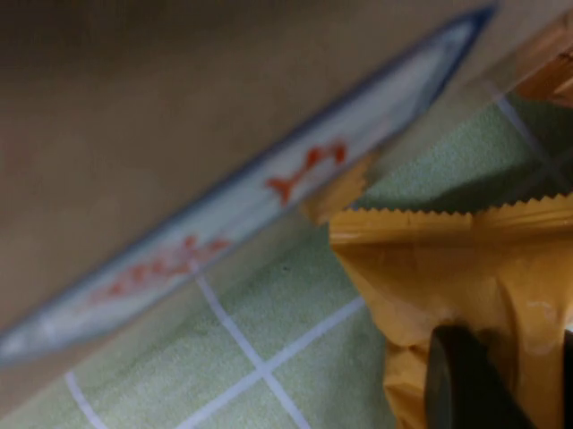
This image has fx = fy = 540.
Input: delta depth the spot at pixel column 196, row 394 vs the spot at pixel column 398, row 364? Use a full sentence.
Output: Along the optical axis, the spot at pixel column 196, row 394 is offset behind the spot at pixel column 398, row 364 by 3.8 centimetres.
Input: delta depth the spot at pixel column 349, row 409 vs the spot at pixel column 513, row 265? Use a full sentence.
Output: Along the optical axis, the spot at pixel column 349, row 409 is offset behind the spot at pixel column 513, row 265 by 4.2 centimetres.
Input: At what distance from the camera does the spot at pixel column 560, row 138 appear? Use a full sentence.
Output: In camera coordinates, the spot at pixel column 560, row 138 has a depth of 15.3 centimetres.
